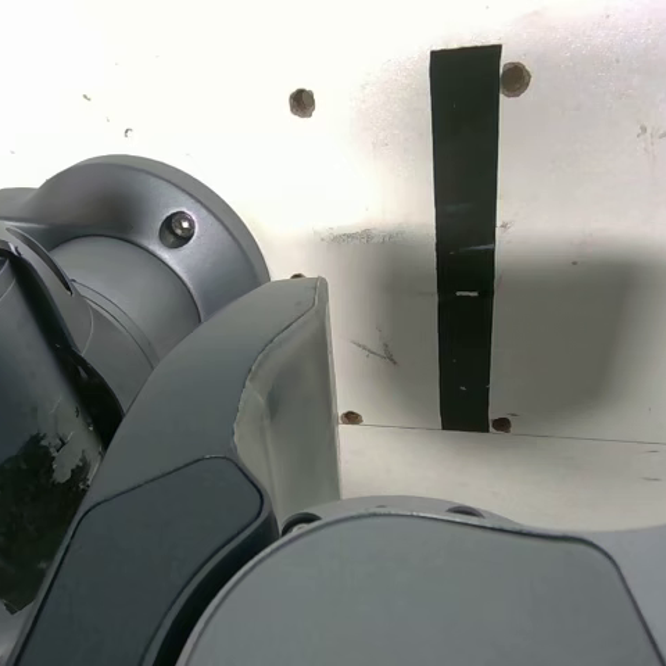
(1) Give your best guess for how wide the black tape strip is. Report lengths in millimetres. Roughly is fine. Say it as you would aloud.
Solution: nineteen millimetres
